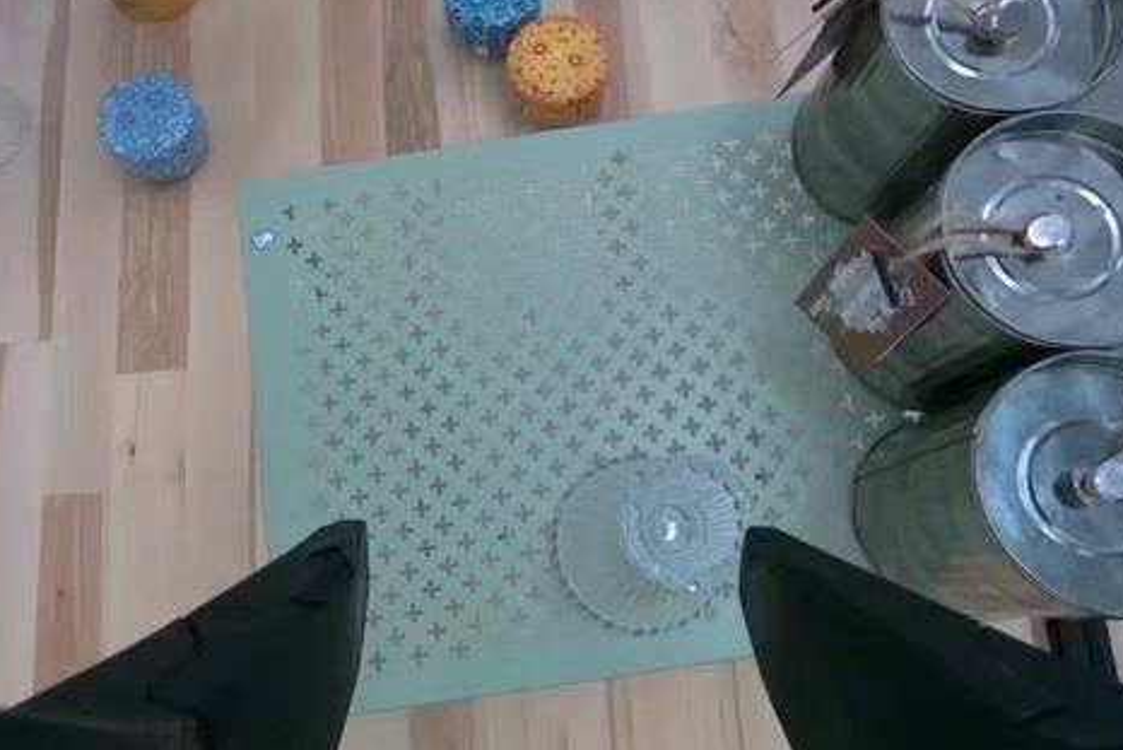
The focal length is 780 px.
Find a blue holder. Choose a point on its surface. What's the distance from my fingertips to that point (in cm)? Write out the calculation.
Where the fingertips would meet: at (558, 555), depth ≈ 10.9 cm
Blue holder: at (153, 116), depth ≈ 48.2 cm
Ahead = object depth − fingertip depth = 48.2 − 10.9 = 37.3 cm
Right of the fingertips ≈ -21.7 cm
Down from the fingertips ≈ -21.0 cm
Total distance = √(ahead² + right² + down²) = √(37.3² + (-21.7)² + (-21.0)²) = 48.0 cm
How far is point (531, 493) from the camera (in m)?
0.311
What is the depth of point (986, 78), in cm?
24.7
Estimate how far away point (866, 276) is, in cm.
25.5
